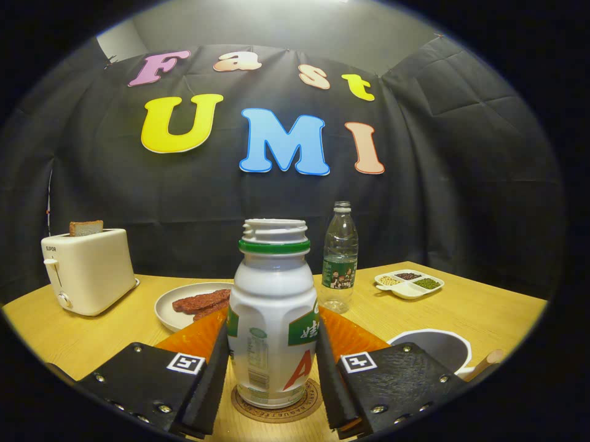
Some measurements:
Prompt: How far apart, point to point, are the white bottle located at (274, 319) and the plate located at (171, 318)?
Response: I'd say 0.243 m.

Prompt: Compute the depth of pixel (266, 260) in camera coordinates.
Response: 0.092 m.

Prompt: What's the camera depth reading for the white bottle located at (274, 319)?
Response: Roughly 0.084 m.

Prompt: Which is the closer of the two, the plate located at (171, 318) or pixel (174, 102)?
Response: Going with the plate located at (171, 318).

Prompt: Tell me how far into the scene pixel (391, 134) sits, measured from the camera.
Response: Looks like 0.802 m.

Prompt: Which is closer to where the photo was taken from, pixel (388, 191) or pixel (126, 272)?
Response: Pretty sure it's pixel (126, 272).

